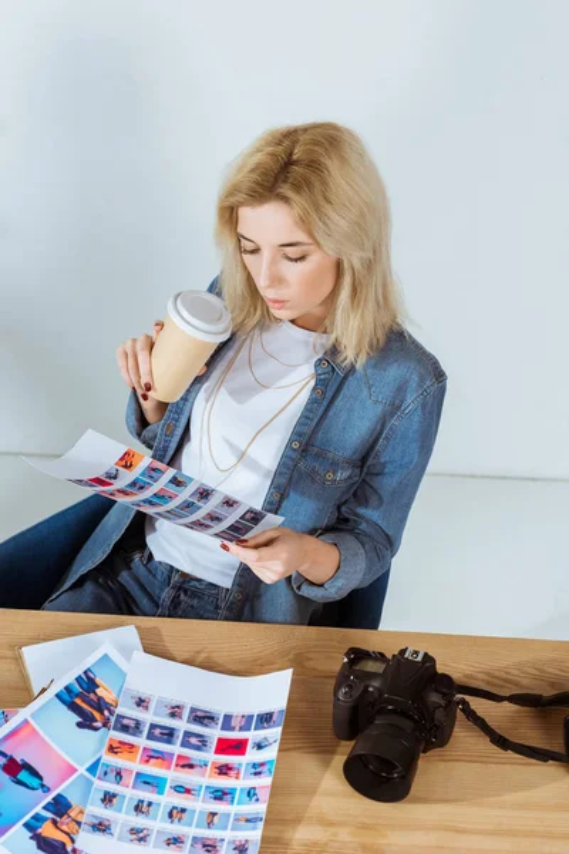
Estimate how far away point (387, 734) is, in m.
1.017
